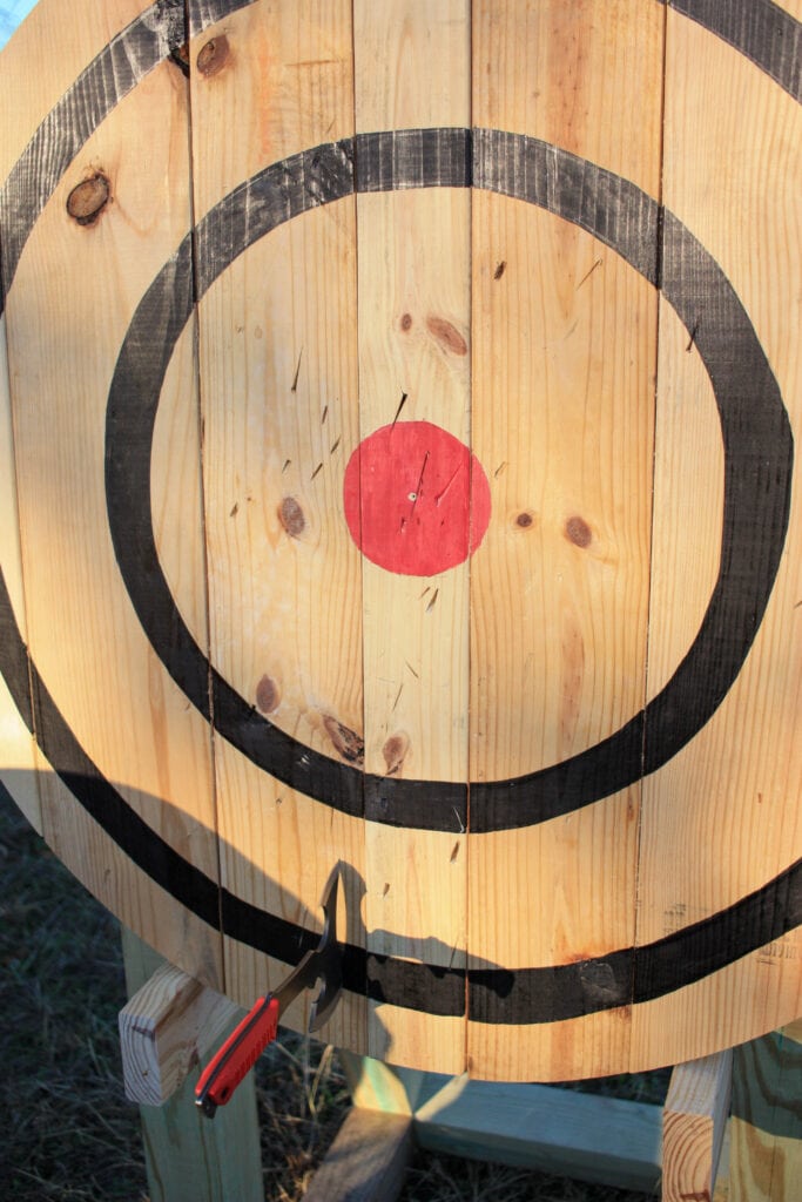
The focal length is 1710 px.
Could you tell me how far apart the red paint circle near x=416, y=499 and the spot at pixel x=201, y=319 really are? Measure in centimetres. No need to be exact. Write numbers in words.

twenty-one centimetres

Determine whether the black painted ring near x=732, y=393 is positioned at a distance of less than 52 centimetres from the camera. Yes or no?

no

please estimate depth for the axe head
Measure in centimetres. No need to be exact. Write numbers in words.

one hundred thirty centimetres

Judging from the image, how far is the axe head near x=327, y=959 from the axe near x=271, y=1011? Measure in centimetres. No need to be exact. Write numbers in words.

seven centimetres

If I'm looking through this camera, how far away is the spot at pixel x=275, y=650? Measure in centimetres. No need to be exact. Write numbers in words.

one hundred twenty-nine centimetres

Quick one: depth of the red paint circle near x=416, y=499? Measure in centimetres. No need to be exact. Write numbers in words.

one hundred twenty-three centimetres

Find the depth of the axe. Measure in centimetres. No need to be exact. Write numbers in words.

one hundred twenty-four centimetres

